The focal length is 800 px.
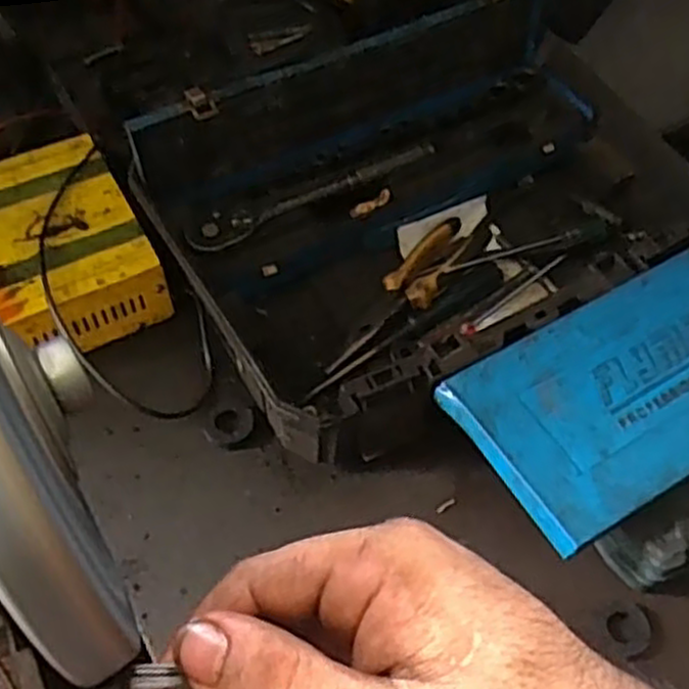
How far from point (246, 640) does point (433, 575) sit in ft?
0.157

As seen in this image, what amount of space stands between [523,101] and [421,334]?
0.293 metres

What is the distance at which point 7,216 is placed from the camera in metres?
0.673

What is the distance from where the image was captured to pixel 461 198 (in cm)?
77.2

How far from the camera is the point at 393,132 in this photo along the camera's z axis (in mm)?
776

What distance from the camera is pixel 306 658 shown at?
0.185m

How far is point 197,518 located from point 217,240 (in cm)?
23.5

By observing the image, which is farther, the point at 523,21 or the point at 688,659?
the point at 523,21

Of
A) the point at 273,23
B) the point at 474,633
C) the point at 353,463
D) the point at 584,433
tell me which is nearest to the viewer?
the point at 474,633

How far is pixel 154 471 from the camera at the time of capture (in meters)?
0.623

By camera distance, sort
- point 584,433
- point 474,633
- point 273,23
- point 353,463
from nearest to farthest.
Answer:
point 474,633, point 584,433, point 353,463, point 273,23

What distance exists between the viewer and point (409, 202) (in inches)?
29.63

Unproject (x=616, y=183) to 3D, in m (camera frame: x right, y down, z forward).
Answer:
(0.274, -0.162, 0.800)

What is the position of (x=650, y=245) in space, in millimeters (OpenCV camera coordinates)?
(260, -84, 673)

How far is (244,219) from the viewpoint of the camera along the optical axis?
2.289ft

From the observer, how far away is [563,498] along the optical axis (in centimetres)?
52.4

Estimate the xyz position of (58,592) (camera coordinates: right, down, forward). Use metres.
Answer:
(-0.053, 0.046, 0.147)

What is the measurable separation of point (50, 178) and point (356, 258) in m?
0.275

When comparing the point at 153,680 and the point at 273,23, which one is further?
the point at 273,23

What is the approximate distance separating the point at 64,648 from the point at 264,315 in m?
0.546

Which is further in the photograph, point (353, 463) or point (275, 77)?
point (275, 77)

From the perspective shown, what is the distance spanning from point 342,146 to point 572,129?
0.771 feet

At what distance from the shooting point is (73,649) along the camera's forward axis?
159 mm
